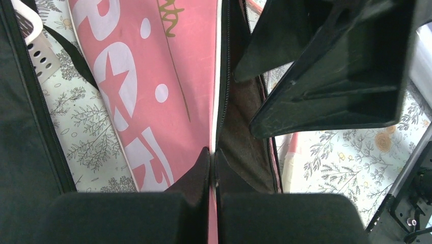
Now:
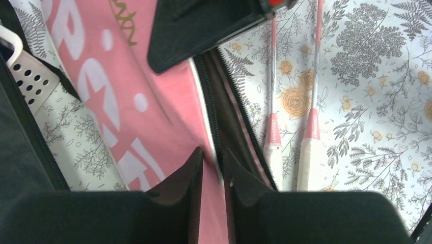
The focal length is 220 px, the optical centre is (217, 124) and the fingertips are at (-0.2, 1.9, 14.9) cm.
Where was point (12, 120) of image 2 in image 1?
[25, 102]
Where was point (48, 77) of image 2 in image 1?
[52, 61]
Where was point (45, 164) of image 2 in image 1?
[52, 152]
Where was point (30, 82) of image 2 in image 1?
[36, 63]
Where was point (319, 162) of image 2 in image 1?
[298, 174]
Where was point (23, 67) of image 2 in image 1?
[35, 47]
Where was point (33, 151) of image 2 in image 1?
[42, 137]
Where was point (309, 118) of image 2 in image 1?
[294, 135]
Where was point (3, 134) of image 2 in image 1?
[11, 114]
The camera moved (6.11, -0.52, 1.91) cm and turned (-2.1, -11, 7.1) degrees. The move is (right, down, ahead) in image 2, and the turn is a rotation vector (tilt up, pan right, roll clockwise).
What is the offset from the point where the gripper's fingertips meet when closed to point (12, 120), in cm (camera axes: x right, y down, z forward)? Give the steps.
In image 1: (25, 102)
Lens distortion: small
Corrected for the turn = (25, 102) rotated by (2.1, 11, -7.1) degrees = (88, 116)
Shift in x = 88 - 12 = 76 px
Pixels from centre = 88 - 217 = -129 px
Depth = (focal length × move right - pixels from centre × move ahead) / shift = (220 × 6.11 - (-129) × 1.91) / 76 = (1344.2 - (-246.39)) / 76 = 1590.59 / 76 = 20.9 cm
Right of the camera ≈ -19.7 cm
Down from the camera ≈ -0.4 cm
Offset = (right, down, depth) - fingertips = (-19.7, -0.4, 20.9) - (-0.2, 1.9, 14.9) = (-19.5, -2.3, 6.0) cm
If I closed now, would that point be between the fingertips? no
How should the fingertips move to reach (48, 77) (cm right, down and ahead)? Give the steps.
In image 1: (52, 61)
Lens distortion: small
Corrected for the turn = (52, 61) rotated by (2.1, 11, -7.1) degrees = (103, 76)
Shift in x = 103 - 48 = 55 px
Pixels from centre = 103 - 217 = -114 px
Depth = (focal length × move right - pixels from centre × move ahead) / shift = (220 × 6.11 - (-114) × 1.91) / 55 = (1344.2 - (-217.74)) / 55 = 1561.94 / 55 = 28.4 cm
Right of the camera ≈ -22.1 cm
Down from the camera ≈ -6.2 cm
Offset = (right, down, depth) - fingertips = (-22.1, -6.2, 28.4) - (-0.2, 1.9, 14.9) = (-21.9, -8.1, 13.5) cm
If I closed now, would that point be between the fingertips? no
